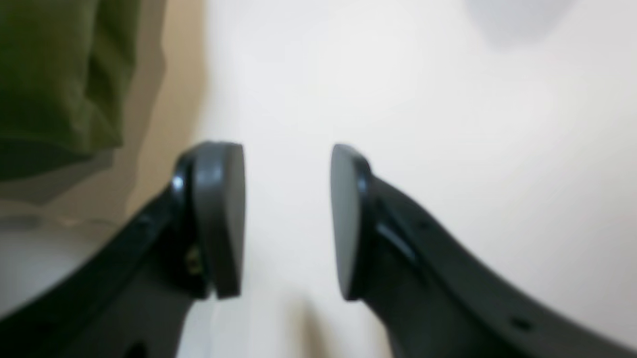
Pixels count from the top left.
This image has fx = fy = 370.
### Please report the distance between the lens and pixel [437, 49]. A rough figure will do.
0.22 metres.

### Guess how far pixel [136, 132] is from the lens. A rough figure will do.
0.16 metres.

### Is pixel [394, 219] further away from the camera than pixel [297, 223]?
No.

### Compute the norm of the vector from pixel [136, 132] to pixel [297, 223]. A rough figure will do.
0.09 metres.

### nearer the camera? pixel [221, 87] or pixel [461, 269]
Pixel [461, 269].

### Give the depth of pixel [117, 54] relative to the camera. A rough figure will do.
0.16 metres.

